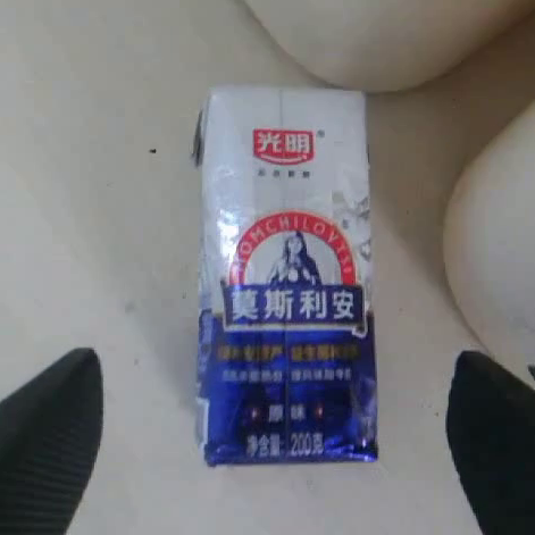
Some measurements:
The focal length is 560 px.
Q: What depth would a depth sensor at the camera report for the carton at (286, 285)? I need it in inches. No need to be exact. Tell me briefly.
A: It's about 6 in away.
